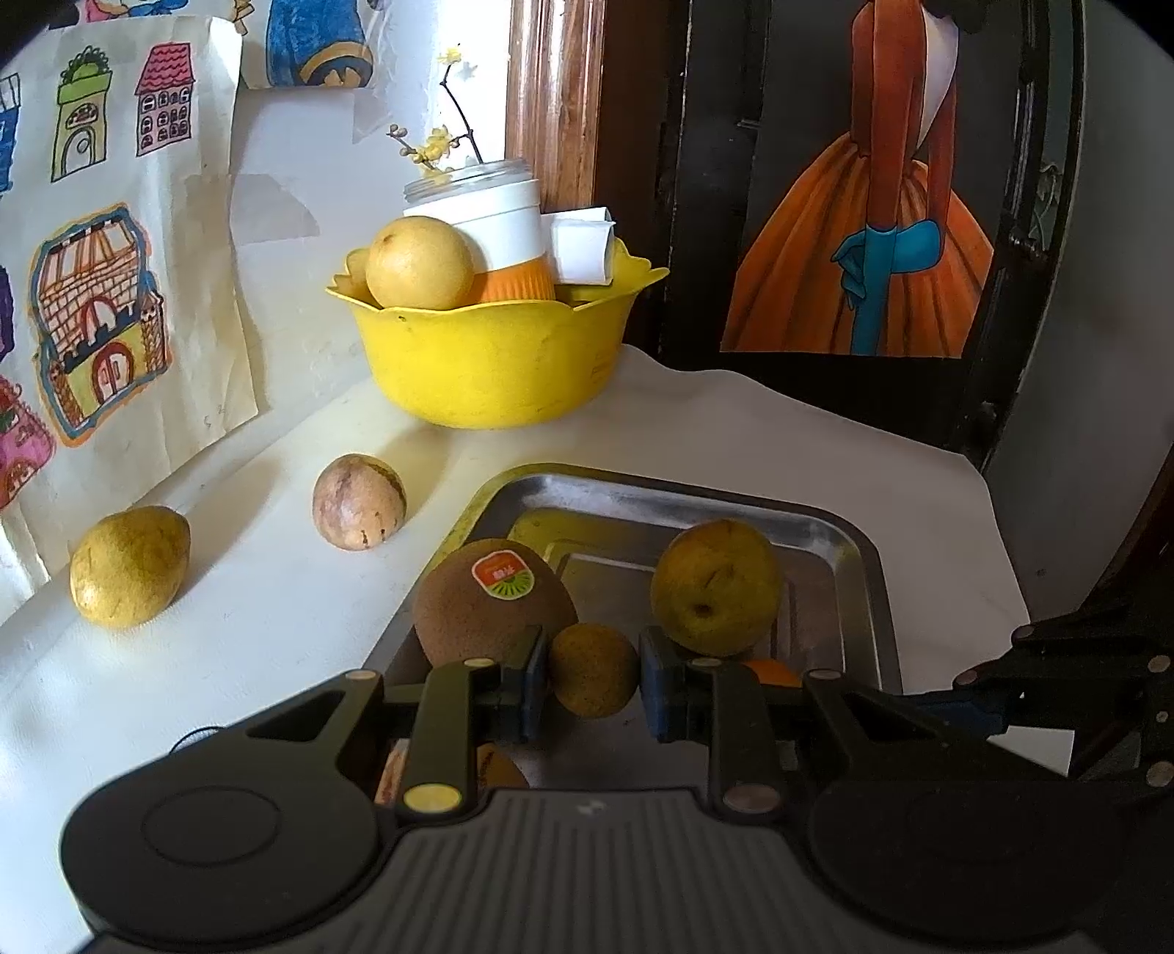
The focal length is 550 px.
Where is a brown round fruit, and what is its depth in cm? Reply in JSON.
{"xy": [486, 591], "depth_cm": 17.5}
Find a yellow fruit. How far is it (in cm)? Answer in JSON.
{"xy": [417, 263], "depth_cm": 23.0}
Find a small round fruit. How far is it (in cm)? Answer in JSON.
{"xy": [360, 505], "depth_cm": 23.6}
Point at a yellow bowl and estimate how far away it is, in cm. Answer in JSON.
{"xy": [495, 362], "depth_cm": 28.1}
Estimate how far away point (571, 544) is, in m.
0.267
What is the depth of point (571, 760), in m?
0.178
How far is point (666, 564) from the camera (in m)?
0.200
